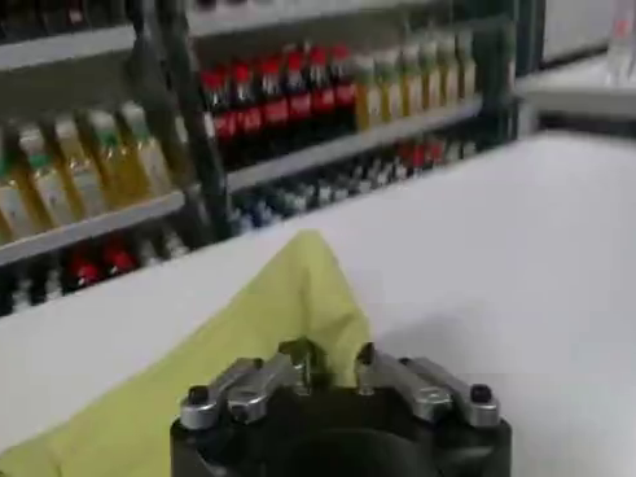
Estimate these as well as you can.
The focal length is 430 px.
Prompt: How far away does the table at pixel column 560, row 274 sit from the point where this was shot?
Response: Approx. 39.8 centimetres.

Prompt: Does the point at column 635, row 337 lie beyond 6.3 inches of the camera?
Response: Yes.

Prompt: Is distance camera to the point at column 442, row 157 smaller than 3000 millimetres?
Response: Yes.

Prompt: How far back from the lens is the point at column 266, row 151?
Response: Approx. 111.2 centimetres.

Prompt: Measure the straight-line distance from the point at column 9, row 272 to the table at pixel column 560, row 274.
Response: Approx. 119.1 centimetres.

